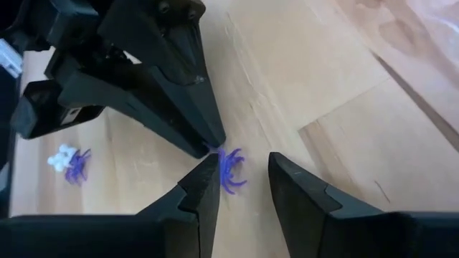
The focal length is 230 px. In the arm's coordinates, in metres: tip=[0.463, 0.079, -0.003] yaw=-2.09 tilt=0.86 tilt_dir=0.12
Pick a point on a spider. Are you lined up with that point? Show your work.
Spider: at (229, 168)
Going straight down, the gripper lands at: (259, 170)
Gap right in the image ≈ -0.018 m
Gap up in the image ≈ 0.003 m
Image right, in the arm's axes = (cos(yaw), sin(yaw)) = (cos(-2.09), sin(-2.09)) = (-0.496, -0.868)
Image up, in the arm's axes = (-sin(yaw), cos(yaw)) = (0.868, -0.496)
Move = gap right × image right + gap up × image up = -0.018 × (-0.496, -0.868) + 0.003 × (0.868, -0.496) = (0.012, 0.014) m
New position = tip + move = (0.463, 0.079) + (0.012, 0.014) = (0.475, 0.093) m
Length of the move = √(0.012² + 0.014²) = 0.018 m
Lined up (within 0.02 m)? 0.018 < 0.02, so yes
